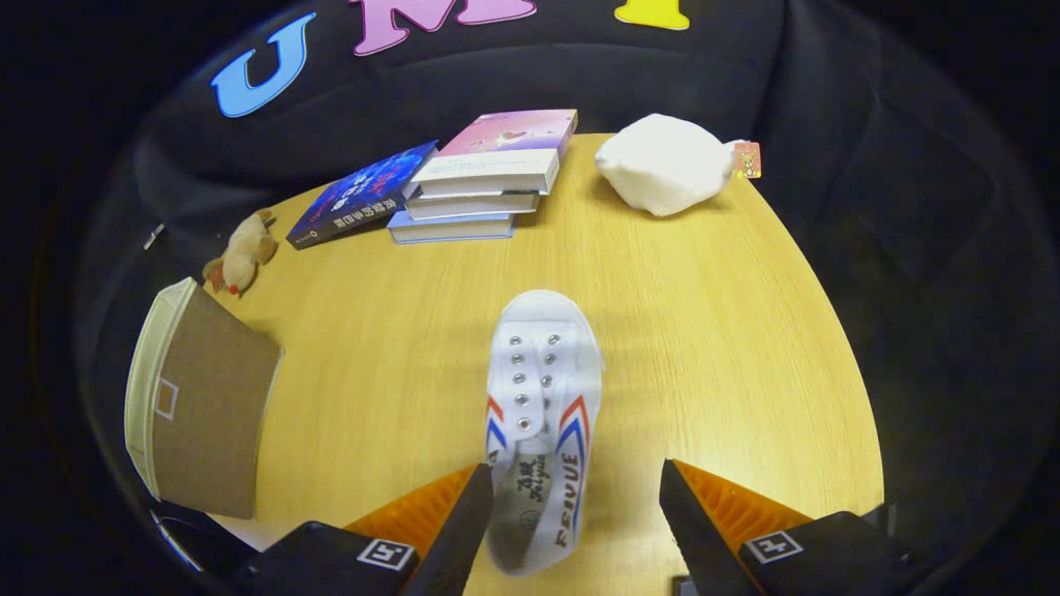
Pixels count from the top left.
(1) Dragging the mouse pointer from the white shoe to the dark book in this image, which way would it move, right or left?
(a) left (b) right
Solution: (a)
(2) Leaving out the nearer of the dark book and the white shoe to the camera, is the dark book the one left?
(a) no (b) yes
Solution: (b)
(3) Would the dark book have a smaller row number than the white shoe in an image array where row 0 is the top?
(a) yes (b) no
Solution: (a)
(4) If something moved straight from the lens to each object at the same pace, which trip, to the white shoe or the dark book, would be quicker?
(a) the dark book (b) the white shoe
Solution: (b)
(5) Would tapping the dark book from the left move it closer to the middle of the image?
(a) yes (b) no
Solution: (a)
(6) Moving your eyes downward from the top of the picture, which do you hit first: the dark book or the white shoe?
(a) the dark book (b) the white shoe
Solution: (a)
